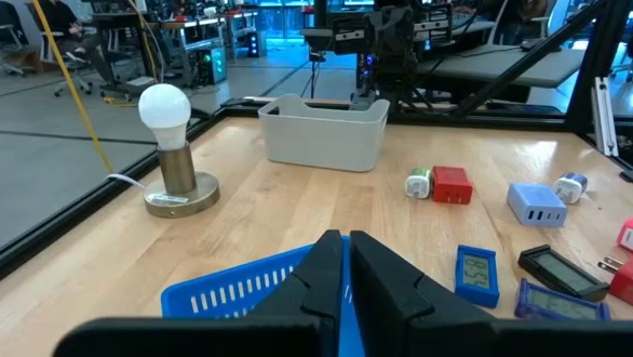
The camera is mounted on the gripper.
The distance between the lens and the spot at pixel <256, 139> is 0.677 meters.
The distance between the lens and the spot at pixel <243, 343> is 0.036 meters.
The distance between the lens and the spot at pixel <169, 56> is 4.390 meters.
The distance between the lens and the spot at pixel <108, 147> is 2.836 meters.
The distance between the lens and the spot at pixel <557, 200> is 0.408 meters.
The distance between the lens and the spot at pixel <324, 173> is 0.540 meters.
